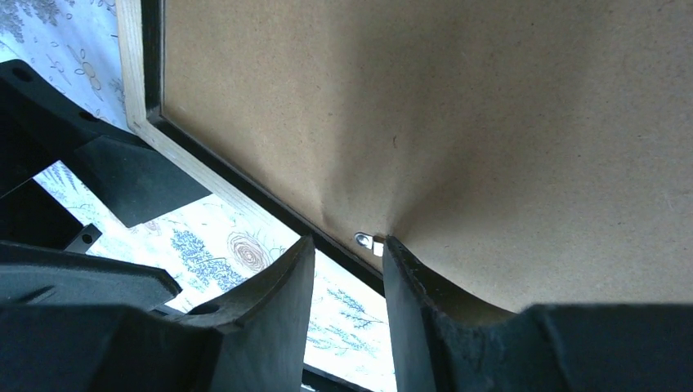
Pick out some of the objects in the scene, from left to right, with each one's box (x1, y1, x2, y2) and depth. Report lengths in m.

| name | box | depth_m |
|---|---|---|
| brown wooden tray | [118, 0, 693, 311] | 0.105 |
| small silver metal hook | [354, 232, 384, 257] | 0.155 |

